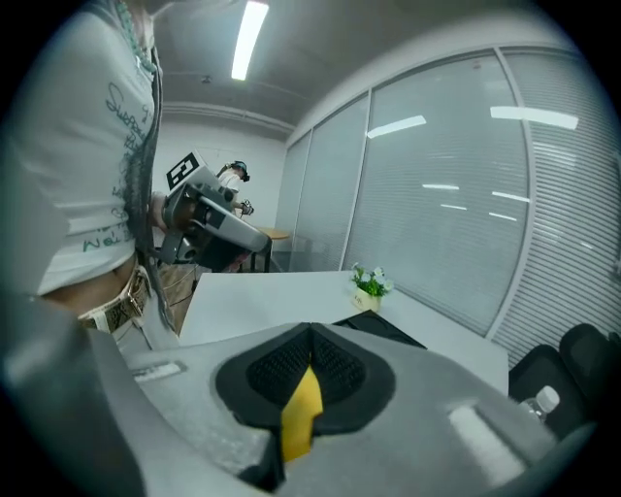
> Is the spot at pixel <345, 146> further back in the scene than the spot at pixel <201, 140>?
No
> Is the spot at pixel <441, 232> nearer the camera than the spot at pixel <379, 248>, or is it the reverse?
The spot at pixel <441, 232>
> Could you estimate how far the spot at pixel <441, 199> is from the camera?
61 centimetres
> Compared with the spot at pixel <412, 190>, is the spot at pixel <302, 261> farther from the camera?
Yes
> The spot at pixel <441, 199> is how far from the spot at pixel <412, 190>?
19 centimetres
> Checking: how far is the spot at pixel <201, 140> from the spot at pixel <345, 146>?
278 centimetres
